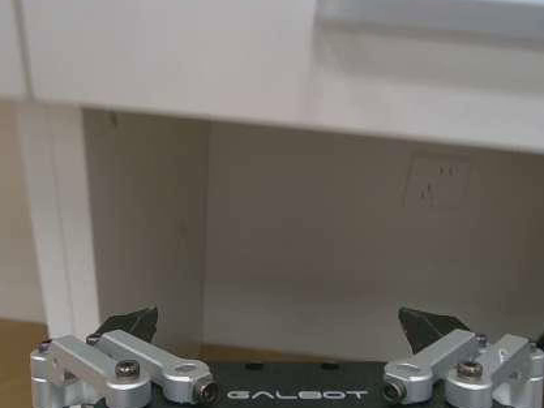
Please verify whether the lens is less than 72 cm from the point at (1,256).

no

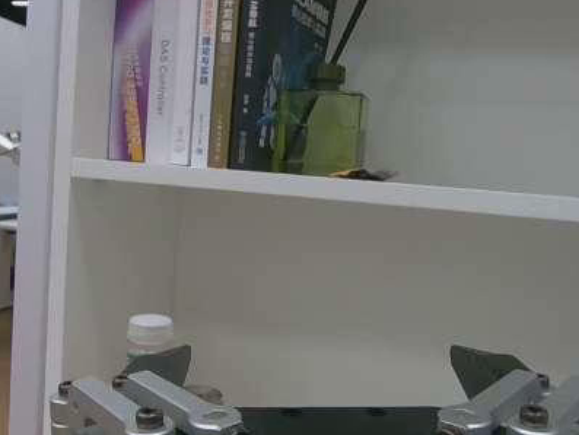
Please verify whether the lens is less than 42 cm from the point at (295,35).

no

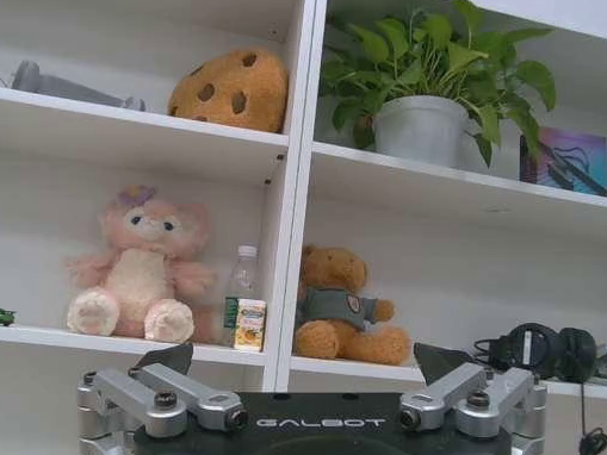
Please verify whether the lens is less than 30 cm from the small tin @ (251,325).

no

